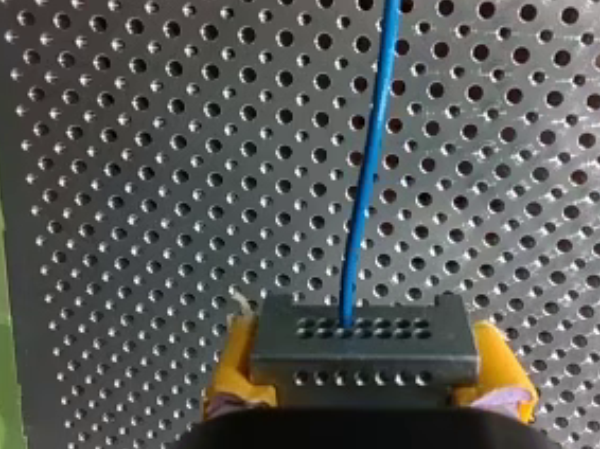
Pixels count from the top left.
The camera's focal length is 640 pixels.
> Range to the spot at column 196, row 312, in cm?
Approximately 40.9 cm
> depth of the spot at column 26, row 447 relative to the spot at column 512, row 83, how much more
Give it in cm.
Approximately 15.6 cm
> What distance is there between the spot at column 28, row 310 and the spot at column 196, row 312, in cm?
Approximately 11.3 cm
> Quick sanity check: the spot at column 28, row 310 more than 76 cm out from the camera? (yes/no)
No
